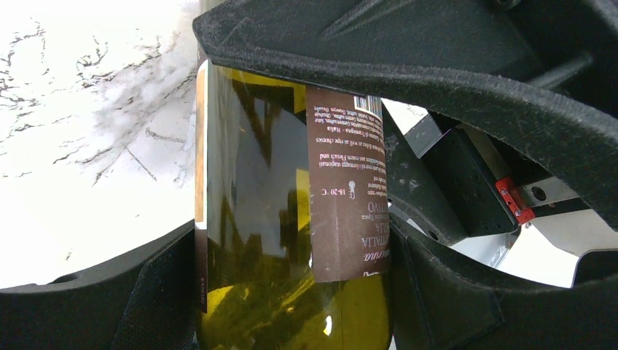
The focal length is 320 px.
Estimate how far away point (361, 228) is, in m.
0.096
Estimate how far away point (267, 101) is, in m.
0.096
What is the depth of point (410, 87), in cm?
7.6
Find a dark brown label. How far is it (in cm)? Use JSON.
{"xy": [350, 253], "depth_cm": 9.3}
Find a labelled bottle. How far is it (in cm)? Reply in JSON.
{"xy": [292, 258], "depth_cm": 8.9}
